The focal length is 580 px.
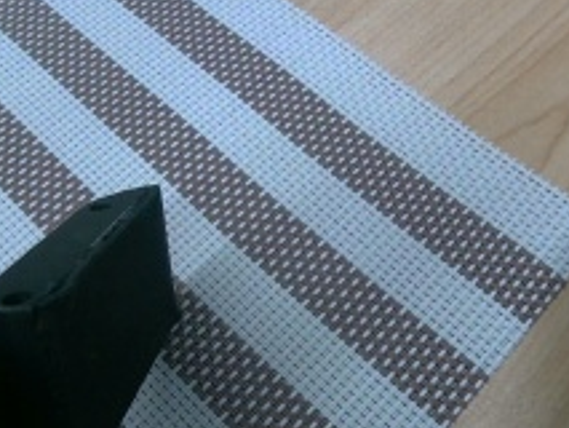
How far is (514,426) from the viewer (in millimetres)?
87

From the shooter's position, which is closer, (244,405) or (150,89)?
(244,405)

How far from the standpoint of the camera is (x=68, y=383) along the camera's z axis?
66 millimetres

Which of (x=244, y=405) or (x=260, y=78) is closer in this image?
(x=244, y=405)

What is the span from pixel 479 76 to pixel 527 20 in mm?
20

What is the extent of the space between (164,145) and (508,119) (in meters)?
0.069

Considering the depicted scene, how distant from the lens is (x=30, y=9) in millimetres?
138

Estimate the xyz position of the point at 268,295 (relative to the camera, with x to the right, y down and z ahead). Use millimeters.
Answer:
(-2, 14, 101)

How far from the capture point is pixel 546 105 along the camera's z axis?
4.49 inches

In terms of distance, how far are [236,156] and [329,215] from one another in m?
0.022

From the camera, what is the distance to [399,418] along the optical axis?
0.292 ft

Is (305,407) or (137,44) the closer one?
(305,407)

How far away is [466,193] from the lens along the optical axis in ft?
0.348

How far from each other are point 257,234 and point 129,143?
0.109ft

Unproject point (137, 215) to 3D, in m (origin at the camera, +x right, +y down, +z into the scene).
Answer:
(-0.020, 0.000, 0.083)

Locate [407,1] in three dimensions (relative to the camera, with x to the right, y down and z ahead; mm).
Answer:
(28, -48, 130)

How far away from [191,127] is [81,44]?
34mm

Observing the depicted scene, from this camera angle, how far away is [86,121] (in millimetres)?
123

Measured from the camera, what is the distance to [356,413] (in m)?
0.090

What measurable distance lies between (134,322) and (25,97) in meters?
0.068

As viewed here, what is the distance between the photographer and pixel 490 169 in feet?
0.355
